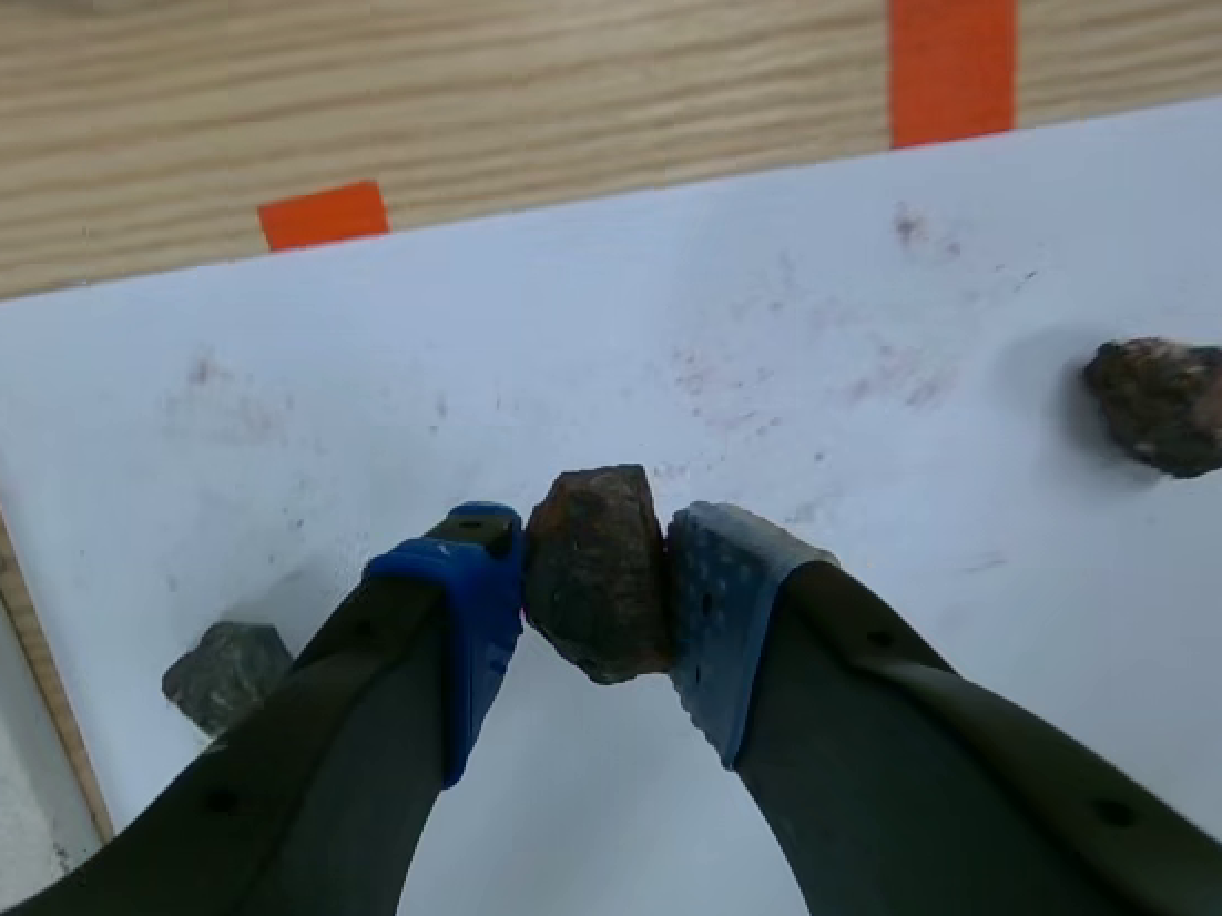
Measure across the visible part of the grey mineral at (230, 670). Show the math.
Actual size: about 2.1 cm
Edge pixels: (186, 715), (272, 629)
Apparent size = sqrt((272 - 186)^2 + (715 - 629)^2) = 122 px
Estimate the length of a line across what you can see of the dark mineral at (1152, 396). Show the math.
Actual size: about 2.2 cm
Edge pixels: (1152, 338), (1152, 466)
Apparent size = 466 - 338 = 128 px
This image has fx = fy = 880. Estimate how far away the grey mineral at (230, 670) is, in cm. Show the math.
Distance from the camera = focal length * actual size / apparent size = 880 * 2.1 / 122 = 15.1 cm
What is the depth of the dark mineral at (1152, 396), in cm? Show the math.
Distance from the camera = focal length * actual size / apparent size = 880 * 2.2 / 128 = 15.1 cm
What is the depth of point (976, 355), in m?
0.15
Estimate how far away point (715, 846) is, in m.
0.18
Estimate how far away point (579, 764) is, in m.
0.18
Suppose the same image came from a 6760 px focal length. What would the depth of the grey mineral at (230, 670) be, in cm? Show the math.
Distance from the camera = focal length * actual size / apparent size = 6760 * 2.1 / 122 = 116.4 cm
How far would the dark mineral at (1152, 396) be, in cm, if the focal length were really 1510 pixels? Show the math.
Distance from the camera = focal length * actual size / apparent size = 1510 * 2.2 / 128 = 26.0 cm
